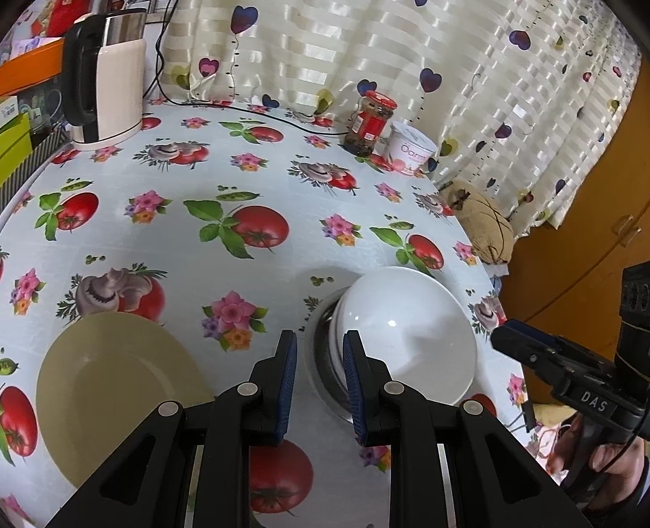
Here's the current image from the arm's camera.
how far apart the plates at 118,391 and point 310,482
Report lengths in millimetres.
Approx. 160 millimeters.
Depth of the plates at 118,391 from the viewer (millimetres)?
Approx. 126 millimeters.
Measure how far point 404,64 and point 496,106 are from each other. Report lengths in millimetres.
Approx. 278 millimeters.
